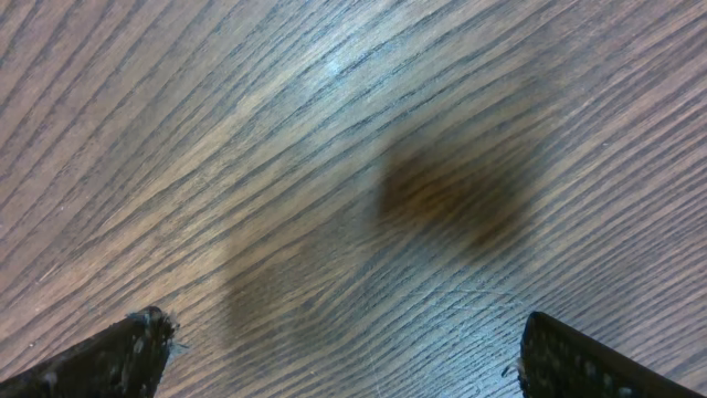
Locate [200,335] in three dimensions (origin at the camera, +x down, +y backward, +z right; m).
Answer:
(0.058, -0.148, -0.062)

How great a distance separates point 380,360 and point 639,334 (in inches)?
3.66

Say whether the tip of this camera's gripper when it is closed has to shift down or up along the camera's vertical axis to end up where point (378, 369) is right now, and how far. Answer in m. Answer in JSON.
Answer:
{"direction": "down", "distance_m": 0.033}

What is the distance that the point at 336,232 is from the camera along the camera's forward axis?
5.26 inches

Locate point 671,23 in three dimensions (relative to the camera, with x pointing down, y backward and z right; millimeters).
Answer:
(-53, -109, 98)

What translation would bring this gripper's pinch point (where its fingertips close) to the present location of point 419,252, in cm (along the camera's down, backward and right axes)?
(-1.5, -3.6, 2.5)

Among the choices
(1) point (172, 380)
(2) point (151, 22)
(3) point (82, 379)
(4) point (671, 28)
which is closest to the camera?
(3) point (82, 379)

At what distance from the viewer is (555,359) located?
3.20 inches

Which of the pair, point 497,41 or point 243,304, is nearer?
point 497,41

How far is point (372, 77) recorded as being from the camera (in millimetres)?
123

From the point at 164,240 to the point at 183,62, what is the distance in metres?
0.069

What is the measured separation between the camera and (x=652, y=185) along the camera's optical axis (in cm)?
11.7

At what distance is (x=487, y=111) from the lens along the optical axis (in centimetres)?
12.0

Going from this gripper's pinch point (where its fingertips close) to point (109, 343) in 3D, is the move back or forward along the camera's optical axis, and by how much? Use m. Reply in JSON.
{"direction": "back", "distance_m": 0.022}

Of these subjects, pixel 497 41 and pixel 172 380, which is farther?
pixel 172 380

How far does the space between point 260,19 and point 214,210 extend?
0.072 m

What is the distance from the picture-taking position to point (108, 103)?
5.39 inches

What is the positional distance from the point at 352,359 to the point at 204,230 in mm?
77

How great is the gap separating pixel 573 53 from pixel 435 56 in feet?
0.142

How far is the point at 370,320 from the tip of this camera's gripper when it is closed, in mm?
45

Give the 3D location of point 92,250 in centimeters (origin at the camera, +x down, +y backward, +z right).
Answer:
(2.2, -14.8, -10.8)

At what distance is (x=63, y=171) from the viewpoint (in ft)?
0.473

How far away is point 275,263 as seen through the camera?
0.455 feet

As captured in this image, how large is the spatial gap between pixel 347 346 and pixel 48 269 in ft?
0.435

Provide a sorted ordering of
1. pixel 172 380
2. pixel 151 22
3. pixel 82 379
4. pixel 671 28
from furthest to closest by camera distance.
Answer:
pixel 172 380 > pixel 151 22 > pixel 671 28 > pixel 82 379

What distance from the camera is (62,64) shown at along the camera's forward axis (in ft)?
0.449
